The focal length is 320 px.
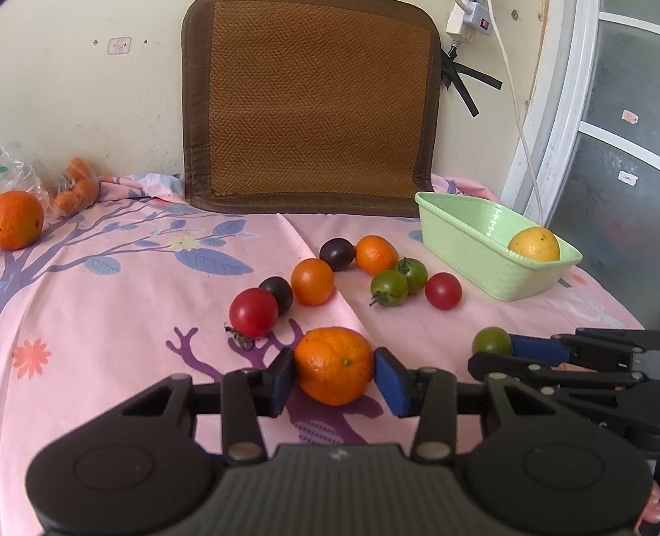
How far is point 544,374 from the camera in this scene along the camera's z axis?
13.1cm

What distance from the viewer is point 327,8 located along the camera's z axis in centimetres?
33.0

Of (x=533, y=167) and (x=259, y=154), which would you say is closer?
(x=259, y=154)

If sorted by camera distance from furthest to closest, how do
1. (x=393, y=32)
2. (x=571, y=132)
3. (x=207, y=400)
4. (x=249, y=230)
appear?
(x=571, y=132)
(x=393, y=32)
(x=249, y=230)
(x=207, y=400)

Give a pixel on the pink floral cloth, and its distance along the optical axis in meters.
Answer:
(116, 329), 0.164 meters

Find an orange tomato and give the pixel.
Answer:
(312, 281)

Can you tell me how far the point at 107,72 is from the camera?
28.7 cm

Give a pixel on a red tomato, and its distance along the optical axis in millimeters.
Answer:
[443,290], 233 millimeters

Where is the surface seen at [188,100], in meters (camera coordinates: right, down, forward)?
(-0.187, -0.223, 0.351)

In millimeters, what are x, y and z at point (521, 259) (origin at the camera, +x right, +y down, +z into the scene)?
(157, -9, 230)

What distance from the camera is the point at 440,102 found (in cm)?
47.8

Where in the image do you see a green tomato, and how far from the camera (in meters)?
[492, 340], 0.184 meters

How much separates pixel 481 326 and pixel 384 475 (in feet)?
0.691

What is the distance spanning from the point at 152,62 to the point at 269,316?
384mm

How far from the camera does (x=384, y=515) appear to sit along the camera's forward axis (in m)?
0.040

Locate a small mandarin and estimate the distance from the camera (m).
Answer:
(375, 254), 0.256 m

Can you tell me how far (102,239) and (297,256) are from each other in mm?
196

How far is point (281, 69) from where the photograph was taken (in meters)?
0.367

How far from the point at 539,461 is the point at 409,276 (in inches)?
7.84

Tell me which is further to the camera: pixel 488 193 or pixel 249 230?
pixel 488 193

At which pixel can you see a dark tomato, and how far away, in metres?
[277,293], 0.197 metres

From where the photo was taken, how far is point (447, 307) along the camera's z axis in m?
0.236

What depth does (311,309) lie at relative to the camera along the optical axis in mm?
217
